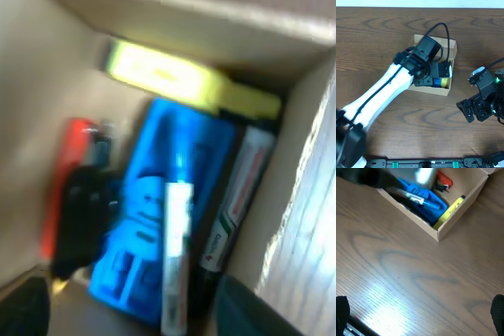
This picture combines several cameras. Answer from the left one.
What move in the plane normal to the approach direction makes the tool tip face the yellow highlighter seen at (181, 74) head-on? Answer in a sentence.
Answer: Shift 33 mm to the right and 35 mm up.
Is the gripper's aim off the white-barrelled pen seen at (177, 252) by no more than 28 mm? Reply YES or NO.
Answer: NO
Operator question: is the printed label seen at (237, 200) to the gripper's left in this view? Reply YES or NO.
Answer: NO
If we only count the gripper's forward direction, how far is the printed label seen at (237, 200) from the fingertips? Answer in a sentence.
Answer: That'd be 101 mm.
Determine the axial distance between the fingertips and the yellow highlighter seen at (181, 74). Tell me briefly.
Answer: 148 mm.
